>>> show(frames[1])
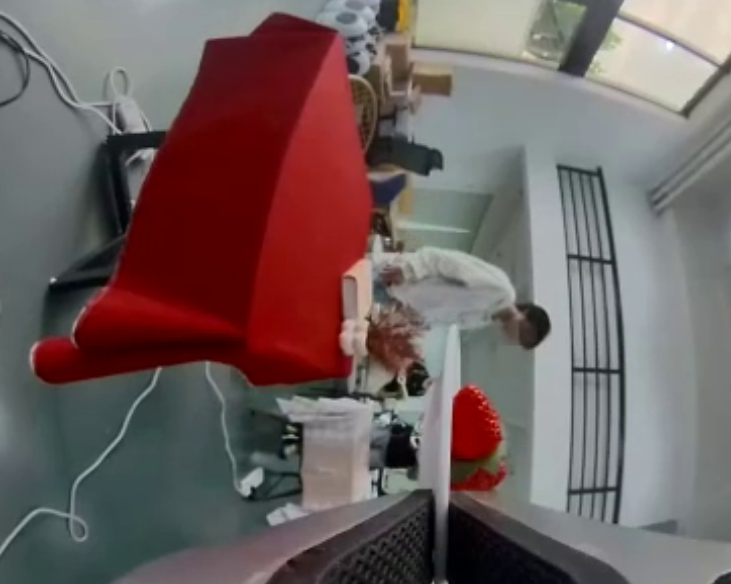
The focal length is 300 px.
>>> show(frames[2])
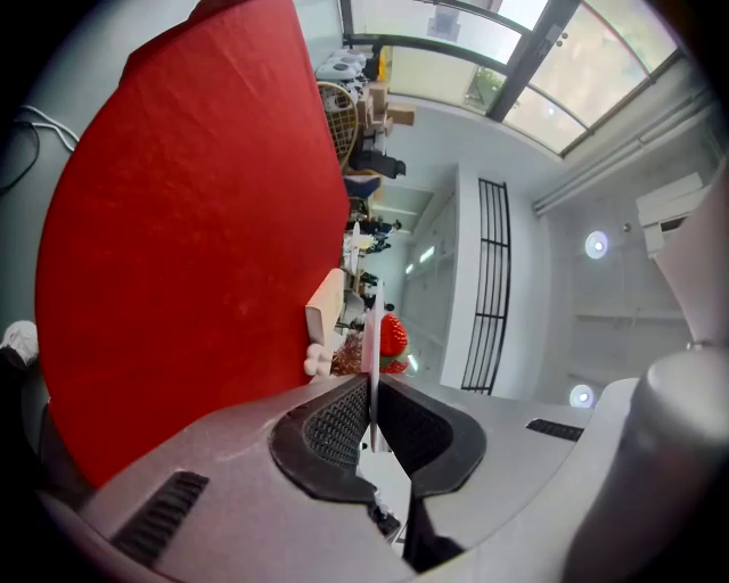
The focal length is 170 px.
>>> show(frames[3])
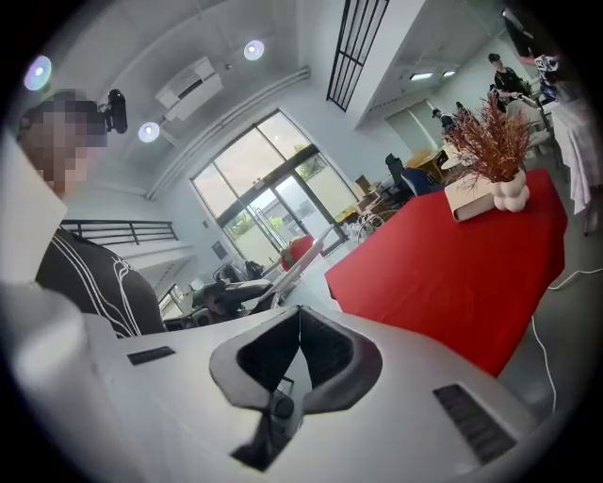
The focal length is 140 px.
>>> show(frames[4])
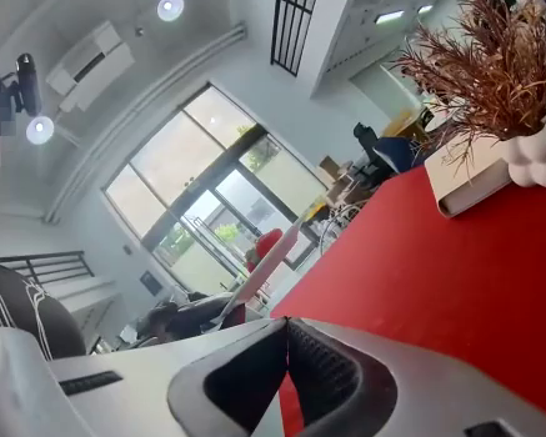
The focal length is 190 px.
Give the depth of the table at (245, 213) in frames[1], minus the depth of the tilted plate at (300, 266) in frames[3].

0.28 metres

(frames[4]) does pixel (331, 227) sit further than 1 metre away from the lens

yes

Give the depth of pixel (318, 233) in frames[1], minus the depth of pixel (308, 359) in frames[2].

0.22 metres

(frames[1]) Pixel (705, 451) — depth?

approximately 2.09 metres

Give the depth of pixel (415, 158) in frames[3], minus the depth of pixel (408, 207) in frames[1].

-2.50 metres

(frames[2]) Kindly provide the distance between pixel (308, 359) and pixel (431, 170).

approximately 4.41 metres

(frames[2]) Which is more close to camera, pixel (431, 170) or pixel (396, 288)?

pixel (431, 170)

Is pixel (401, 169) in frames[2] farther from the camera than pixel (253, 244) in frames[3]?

no

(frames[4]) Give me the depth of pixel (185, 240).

approximately 3.53 metres

